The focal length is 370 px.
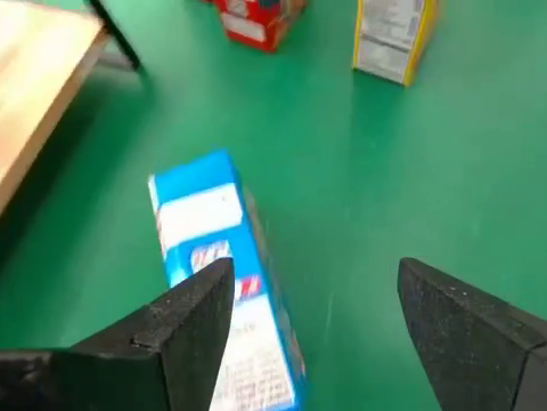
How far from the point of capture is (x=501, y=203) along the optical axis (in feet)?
0.73

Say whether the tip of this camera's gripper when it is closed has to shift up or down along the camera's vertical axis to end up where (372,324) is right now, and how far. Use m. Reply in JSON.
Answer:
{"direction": "down", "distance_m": 0.048}

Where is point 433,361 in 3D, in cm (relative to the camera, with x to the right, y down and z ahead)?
(3.8, 3.6, 8.5)

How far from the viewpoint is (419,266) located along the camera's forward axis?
3.81 inches

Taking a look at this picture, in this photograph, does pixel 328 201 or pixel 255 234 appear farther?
pixel 328 201

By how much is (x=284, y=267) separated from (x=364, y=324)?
0.188 feet

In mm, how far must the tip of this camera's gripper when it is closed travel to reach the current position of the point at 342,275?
117

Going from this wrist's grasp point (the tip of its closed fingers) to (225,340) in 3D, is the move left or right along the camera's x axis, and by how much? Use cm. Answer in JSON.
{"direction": "left", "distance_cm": 2.6}

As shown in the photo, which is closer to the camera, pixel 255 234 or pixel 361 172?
pixel 255 234

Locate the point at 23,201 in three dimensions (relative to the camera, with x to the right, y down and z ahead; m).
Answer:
(-0.184, -0.003, 0.275)

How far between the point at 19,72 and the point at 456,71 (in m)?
0.31

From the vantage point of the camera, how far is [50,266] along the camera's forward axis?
25.2 centimetres

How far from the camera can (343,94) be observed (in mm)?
267

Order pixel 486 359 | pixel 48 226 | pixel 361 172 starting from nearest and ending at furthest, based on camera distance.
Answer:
pixel 486 359 → pixel 361 172 → pixel 48 226

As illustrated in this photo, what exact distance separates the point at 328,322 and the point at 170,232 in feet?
0.35

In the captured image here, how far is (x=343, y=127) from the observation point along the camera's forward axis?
10.11 inches

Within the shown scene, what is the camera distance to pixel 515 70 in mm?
254

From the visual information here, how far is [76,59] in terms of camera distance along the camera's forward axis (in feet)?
0.85

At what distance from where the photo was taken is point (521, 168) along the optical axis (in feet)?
0.75

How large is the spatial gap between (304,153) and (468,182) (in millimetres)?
107

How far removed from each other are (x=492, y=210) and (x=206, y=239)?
0.17m

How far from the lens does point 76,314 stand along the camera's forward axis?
237mm

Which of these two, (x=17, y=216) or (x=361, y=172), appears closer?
(x=361, y=172)

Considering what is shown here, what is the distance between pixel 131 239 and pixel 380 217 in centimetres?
16.4

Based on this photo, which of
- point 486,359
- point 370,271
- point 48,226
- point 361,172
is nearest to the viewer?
point 486,359

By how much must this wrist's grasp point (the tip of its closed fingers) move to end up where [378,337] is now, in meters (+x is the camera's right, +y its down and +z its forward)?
(0.046, 0.054, 0.096)

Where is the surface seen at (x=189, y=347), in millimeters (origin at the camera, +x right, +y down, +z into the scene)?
(-16, 27, 70)
